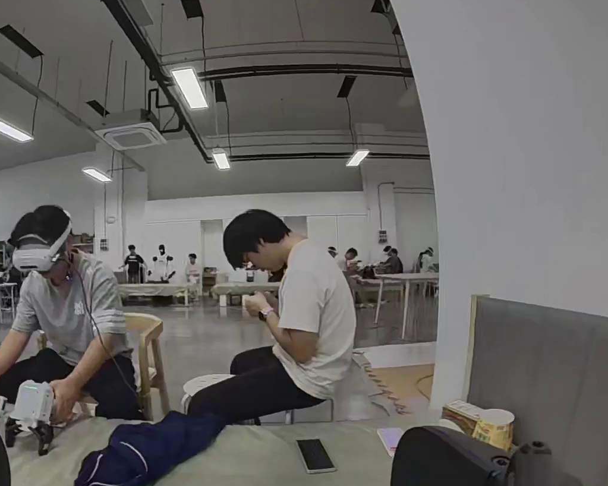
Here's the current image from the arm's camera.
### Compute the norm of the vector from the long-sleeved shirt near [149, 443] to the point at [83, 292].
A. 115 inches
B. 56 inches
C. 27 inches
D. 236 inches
C

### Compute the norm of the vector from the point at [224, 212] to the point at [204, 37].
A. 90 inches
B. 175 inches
B

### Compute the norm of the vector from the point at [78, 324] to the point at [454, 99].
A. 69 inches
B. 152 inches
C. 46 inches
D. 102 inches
A

